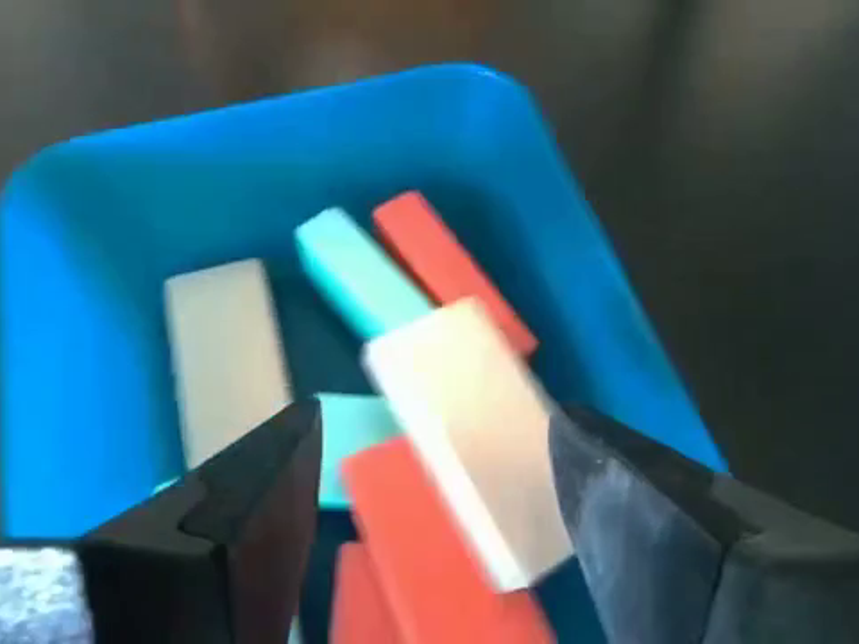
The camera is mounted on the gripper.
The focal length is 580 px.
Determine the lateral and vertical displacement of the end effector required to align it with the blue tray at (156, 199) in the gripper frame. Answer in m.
To line the gripper up with the blue tray at (156, 199) in its own frame, it should move 0.071 meters left and 0.035 meters up.

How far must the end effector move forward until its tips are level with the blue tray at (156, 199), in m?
0.056 meters along the approach axis.

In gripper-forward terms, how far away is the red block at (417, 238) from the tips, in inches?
2.2 inches forward.

